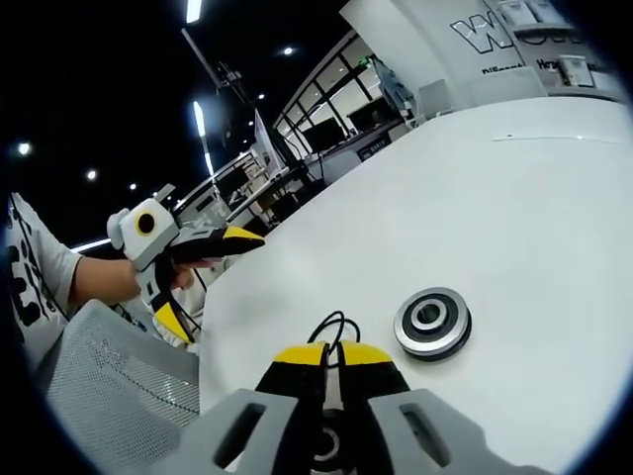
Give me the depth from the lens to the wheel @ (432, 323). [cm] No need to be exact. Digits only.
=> 9
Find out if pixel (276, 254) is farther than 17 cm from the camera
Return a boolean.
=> true
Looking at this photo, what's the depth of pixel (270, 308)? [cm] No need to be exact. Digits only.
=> 23
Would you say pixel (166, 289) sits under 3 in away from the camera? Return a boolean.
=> false
